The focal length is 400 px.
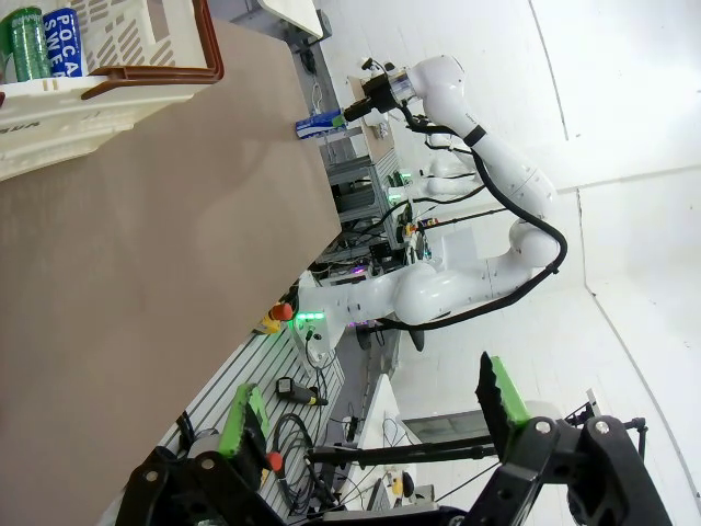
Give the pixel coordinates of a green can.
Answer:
[24,45]

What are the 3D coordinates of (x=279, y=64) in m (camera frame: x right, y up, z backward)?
(-0.196, 0.547, -0.952)

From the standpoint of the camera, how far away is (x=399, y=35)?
11.466 ft

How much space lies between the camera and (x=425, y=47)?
11.394ft

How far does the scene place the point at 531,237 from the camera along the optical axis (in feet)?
2.94

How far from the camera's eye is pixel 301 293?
3.582 feet

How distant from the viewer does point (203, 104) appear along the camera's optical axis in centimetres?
61.4

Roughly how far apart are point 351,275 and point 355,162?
88.1 centimetres

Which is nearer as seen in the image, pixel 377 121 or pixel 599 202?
pixel 377 121

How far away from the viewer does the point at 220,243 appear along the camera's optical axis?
619 mm

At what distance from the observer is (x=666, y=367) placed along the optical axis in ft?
8.38

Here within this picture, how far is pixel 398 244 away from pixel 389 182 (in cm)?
43.9

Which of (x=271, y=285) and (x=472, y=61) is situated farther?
(x=472, y=61)

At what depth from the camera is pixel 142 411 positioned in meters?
0.40

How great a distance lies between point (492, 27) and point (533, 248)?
3.32 metres

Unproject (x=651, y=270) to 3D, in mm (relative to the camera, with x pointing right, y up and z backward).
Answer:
(3423, -10, -3660)

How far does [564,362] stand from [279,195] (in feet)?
11.02

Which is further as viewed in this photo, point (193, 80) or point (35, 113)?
point (193, 80)
